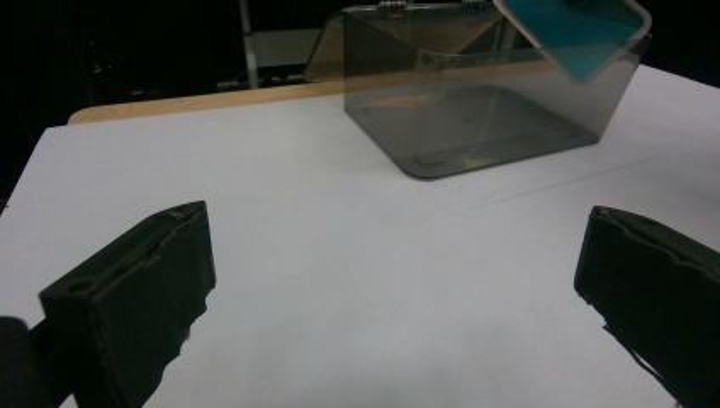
Question: Give me the depth of the box at 476,111. Tell me briefly.
Answer: The camera is 10.8 inches from the box at 476,111.

Question: Pixel 111,48 — depth? Tell me briefly.
Answer: Depth: 60.4 inches.

Question: Verify: pixel 642,247 has smaller depth from the camera than pixel 452,82. Yes or no?
Answer: Yes

Question: What's the depth of pixel 569,28 in this frame? Tell me briefly.
Answer: Its depth is about 13.4 inches.

Question: how far apart the box at 476,111 and pixel 462,89
Tell me briefly.
Answer: About 1.0 inches apart.

Question: Let me know the depth of pixel 462,89. Tell me briefly.
Answer: 10.1 inches or so.

Question: What's the z-distance of pixel 664,317 from the camera? Tell me briefly.
Answer: That's 2.5 inches.

